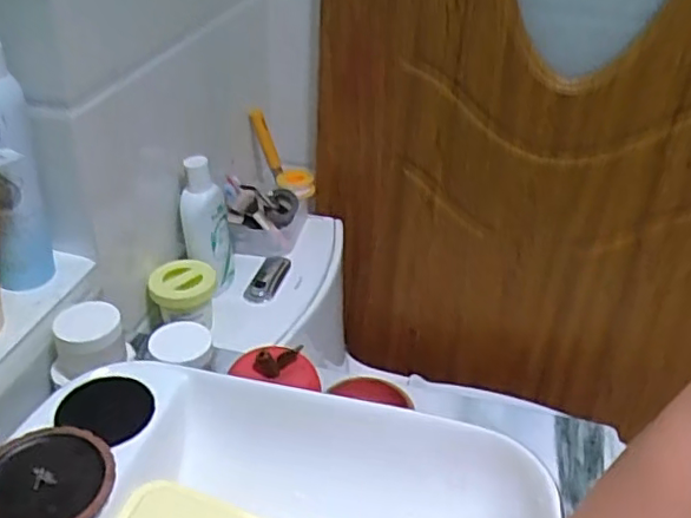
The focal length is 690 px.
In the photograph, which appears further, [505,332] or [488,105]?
[505,332]

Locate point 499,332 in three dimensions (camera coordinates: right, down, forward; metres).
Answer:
(0.293, 0.139, 1.328)

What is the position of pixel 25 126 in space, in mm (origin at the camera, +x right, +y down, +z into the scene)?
(-290, -120, 615)

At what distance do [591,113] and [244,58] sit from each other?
1.817ft

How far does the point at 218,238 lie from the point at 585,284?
0.699 metres

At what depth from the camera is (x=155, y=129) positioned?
2.722 ft

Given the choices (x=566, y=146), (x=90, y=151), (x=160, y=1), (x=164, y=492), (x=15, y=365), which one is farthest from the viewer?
(x=160, y=1)

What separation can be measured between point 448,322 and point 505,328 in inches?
4.20

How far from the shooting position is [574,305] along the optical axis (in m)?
1.287

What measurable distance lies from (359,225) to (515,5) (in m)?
0.426

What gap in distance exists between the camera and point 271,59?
1.117m

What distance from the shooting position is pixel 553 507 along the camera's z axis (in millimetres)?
481

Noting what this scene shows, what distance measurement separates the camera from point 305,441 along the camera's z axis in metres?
0.558

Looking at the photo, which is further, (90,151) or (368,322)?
(368,322)

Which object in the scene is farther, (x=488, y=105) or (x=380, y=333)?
(x=380, y=333)

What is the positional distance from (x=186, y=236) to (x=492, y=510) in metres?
0.541

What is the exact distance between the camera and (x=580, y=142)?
1.101 meters

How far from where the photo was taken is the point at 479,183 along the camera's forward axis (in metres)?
1.157

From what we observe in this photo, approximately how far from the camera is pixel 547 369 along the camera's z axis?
1354 mm

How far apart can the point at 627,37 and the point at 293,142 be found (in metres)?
0.652

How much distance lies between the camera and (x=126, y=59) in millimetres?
1379

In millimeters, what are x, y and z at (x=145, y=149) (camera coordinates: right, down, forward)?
(-240, -132, 819)

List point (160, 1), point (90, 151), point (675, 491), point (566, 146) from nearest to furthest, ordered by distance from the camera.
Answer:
point (675, 491)
point (90, 151)
point (566, 146)
point (160, 1)
